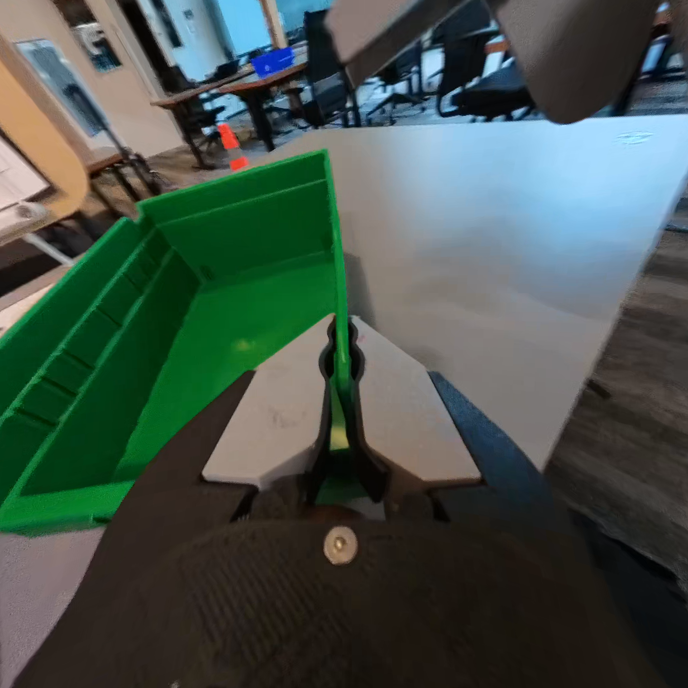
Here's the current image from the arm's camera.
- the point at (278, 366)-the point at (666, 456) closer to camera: the point at (278, 366)
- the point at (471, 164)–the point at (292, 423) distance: 48 centimetres
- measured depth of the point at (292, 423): 8 centimetres
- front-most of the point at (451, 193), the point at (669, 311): the point at (451, 193)
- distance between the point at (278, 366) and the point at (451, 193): 38 centimetres
